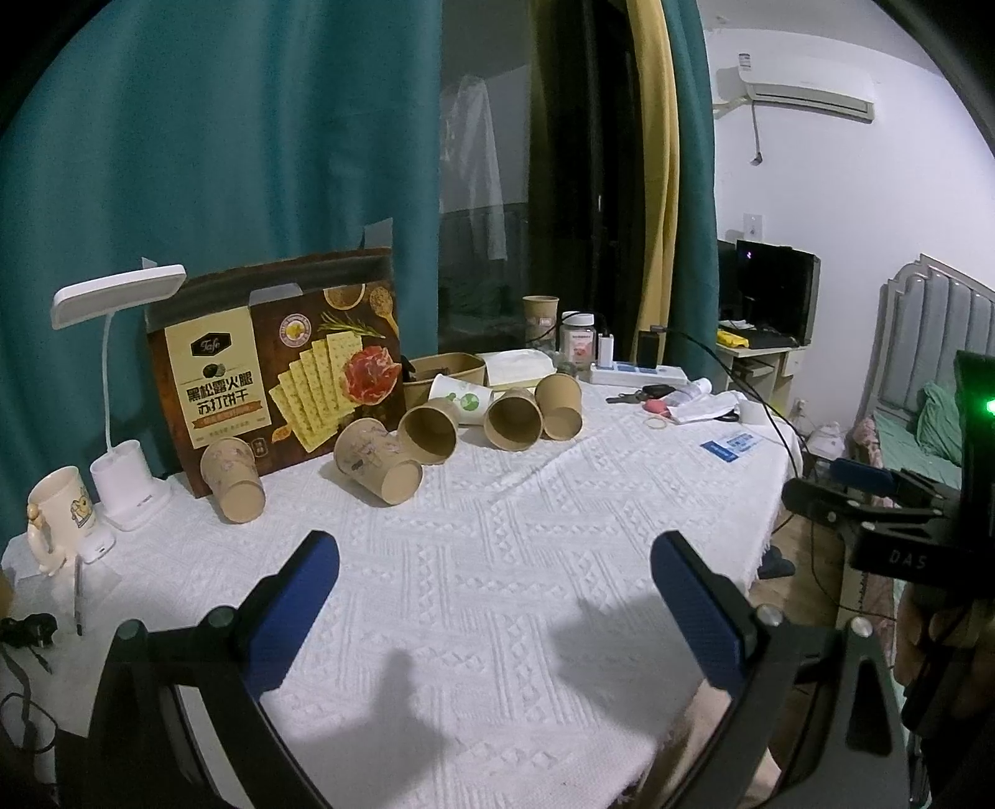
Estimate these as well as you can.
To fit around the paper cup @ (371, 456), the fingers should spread 6.2 centimeters.
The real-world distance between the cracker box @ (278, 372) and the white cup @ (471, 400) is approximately 26.5 centimeters.
